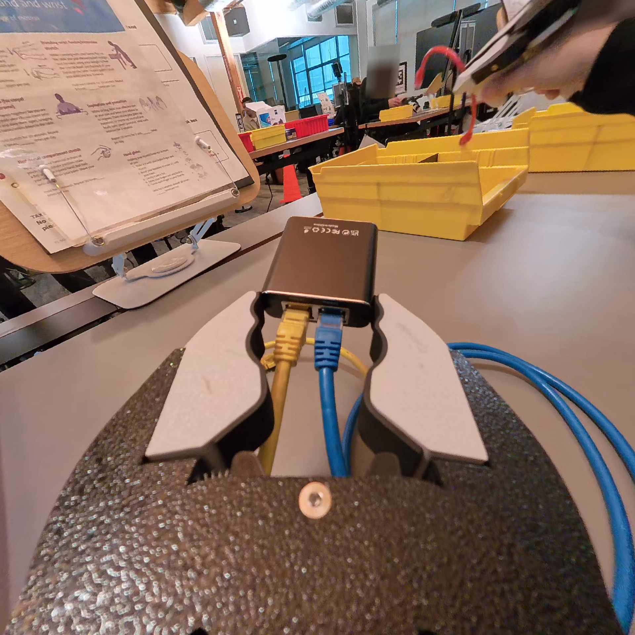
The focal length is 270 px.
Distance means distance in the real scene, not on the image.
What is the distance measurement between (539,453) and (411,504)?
1.39 inches

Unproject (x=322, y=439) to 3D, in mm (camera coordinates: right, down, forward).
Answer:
(4, 84, 184)

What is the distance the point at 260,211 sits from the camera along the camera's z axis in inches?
138.97

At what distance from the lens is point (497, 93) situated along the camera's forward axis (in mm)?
319

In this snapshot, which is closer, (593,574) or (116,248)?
(593,574)

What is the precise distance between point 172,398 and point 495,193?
1.455ft

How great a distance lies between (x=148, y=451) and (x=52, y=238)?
35.0 cm

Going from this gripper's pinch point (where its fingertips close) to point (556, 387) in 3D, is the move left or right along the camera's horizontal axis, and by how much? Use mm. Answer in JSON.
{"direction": "right", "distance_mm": 162}

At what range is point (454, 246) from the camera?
370 millimetres

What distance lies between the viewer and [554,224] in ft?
1.222

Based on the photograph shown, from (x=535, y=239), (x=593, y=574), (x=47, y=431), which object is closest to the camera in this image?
(x=593, y=574)

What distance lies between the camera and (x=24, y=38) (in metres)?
0.292

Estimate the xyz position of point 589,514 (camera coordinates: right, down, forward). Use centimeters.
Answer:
(13.3, 9.7, 13.1)

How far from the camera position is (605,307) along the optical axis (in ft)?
0.768

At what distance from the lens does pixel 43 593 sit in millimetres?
42

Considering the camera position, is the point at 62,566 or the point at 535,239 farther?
the point at 535,239

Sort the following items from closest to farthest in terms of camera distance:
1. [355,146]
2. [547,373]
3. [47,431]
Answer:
1. [547,373]
2. [47,431]
3. [355,146]

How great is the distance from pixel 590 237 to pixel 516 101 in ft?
3.101

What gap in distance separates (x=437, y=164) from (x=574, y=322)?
232 mm

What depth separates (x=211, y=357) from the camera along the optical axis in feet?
0.283

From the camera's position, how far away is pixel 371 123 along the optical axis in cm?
293.9

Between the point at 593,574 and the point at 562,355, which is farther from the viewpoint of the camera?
the point at 562,355

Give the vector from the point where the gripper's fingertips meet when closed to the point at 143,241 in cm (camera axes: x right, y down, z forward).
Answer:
(-22.5, -8.7, 20.2)

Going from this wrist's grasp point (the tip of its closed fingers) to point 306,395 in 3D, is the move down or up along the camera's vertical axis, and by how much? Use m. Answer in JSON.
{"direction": "down", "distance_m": 0.074}

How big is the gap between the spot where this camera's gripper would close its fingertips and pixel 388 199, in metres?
0.333

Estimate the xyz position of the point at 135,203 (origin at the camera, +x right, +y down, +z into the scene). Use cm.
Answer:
(-22.5, -14.1, 33.0)

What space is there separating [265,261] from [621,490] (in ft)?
1.409
